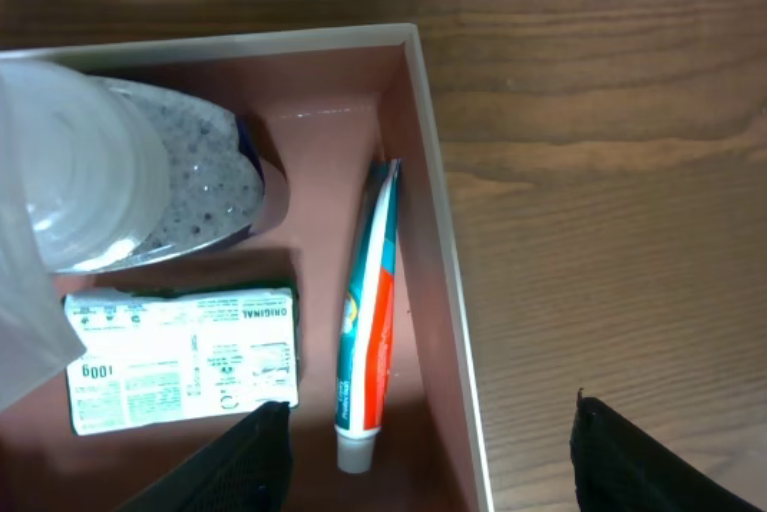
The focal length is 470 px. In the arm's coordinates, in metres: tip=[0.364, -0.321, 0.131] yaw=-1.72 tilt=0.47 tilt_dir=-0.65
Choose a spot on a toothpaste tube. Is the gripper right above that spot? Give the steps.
Toothpaste tube: pixel (363, 370)
Spot straight below the gripper: (358, 325)
Gap right in the image ~ 0.002 m
Gap up in the image ~ -0.021 m
Image right, in the arm's axes = (cos(yaw), sin(yaw)) = (cos(-1.72), sin(-1.72)) = (-0.149, -0.989)
Image up, in the arm's axes = (-sin(yaw), cos(yaw)) = (0.989, -0.149)
Move = gap right * image right + gap up * image up = 0.002 * (-0.149, -0.989) + (-0.021) * (0.989, -0.149) = (-0.021, 0.001) m
New position = tip + move = (0.364, -0.321) + (-0.021, 0.001) = (0.343, -0.320) m
Distance to move = sqrt((-0.021)**2 + 0.001**2) = 0.021 m
Lined up (within 0.02 m)? 0.021 >= 0.02, so no
